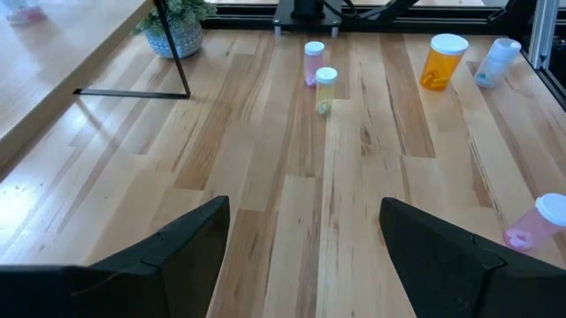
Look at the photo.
Input: If the yellowish bottle at (x=448, y=44) were pushed sideways until it fit snugly against the small green potted plant at (x=181, y=20), which way would it travel in the photo, left or right?
Output: left
Input: Would it be a mistake to say the pink bottle at (x=541, y=222) is farther from the camera than the yellowish bottle at (x=448, y=44)?
Output: yes
Input: Which of the gripper's sides, left or right, faces the yellowish bottle at (x=448, y=44) from the wrist camera's view?
Output: right
Input: Claim one: the small green potted plant at (x=181, y=20) sits left of the pink bottle at (x=541, y=222). Claim two: the small green potted plant at (x=181, y=20) sits right of the pink bottle at (x=541, y=222). Which claim is false, the first claim or the second claim?
Output: the second claim
Input: To make the yellowish bottle at (x=448, y=44) as far from the camera as the pink bottle at (x=541, y=222), which way would the yellowish bottle at (x=448, y=44) need to move, away from the camera or toward the camera?
Output: toward the camera
Input: Should the gripper head left in the camera's view if it wants to get sideways closer to the pink bottle at (x=541, y=222)?
Output: no
